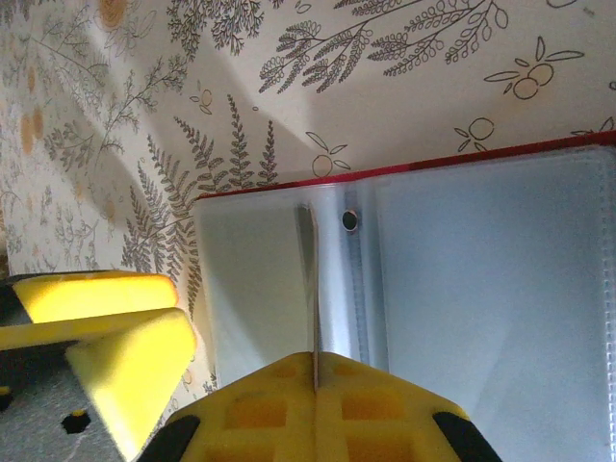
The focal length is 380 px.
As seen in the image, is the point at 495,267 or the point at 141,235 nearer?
the point at 495,267

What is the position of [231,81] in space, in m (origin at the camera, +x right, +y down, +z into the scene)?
(-0.033, -0.062, 0.155)

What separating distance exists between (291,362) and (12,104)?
44.8cm

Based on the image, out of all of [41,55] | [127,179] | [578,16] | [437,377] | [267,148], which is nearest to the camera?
[578,16]

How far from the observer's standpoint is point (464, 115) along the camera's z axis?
9.7cm

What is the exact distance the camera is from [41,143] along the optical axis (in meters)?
0.329

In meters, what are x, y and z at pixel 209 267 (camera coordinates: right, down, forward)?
(-0.045, 0.016, 0.166)

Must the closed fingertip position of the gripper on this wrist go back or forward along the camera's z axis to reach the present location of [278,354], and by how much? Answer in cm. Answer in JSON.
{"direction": "forward", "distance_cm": 5.0}

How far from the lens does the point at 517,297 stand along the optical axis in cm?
9.0

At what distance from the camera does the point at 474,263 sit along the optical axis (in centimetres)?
9.5

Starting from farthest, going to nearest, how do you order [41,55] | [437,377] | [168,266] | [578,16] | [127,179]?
1. [41,55]
2. [127,179]
3. [168,266]
4. [437,377]
5. [578,16]

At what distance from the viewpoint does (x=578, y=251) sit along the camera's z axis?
8.2 cm

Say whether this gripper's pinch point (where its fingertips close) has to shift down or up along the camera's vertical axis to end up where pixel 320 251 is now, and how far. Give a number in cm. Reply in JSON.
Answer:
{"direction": "up", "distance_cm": 2.9}

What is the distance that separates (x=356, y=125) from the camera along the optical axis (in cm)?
11.8

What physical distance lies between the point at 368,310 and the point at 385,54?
0.254ft

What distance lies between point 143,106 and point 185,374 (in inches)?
5.85

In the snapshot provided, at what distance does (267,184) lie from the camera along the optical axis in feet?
0.483

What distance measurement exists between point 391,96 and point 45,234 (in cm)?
36.3

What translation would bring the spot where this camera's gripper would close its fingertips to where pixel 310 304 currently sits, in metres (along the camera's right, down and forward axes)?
(-0.001, -0.010, 0.037)

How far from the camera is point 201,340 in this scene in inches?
7.46

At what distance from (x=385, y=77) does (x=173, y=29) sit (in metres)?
0.123

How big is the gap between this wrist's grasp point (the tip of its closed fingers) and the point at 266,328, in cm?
5.6

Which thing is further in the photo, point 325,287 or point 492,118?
point 325,287

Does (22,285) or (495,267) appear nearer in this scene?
(495,267)

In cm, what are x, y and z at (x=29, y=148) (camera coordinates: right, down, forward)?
(-26.9, -7.8, 35.5)

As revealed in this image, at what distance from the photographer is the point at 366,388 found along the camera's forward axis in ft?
0.236

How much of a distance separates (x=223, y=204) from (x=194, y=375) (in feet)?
0.324
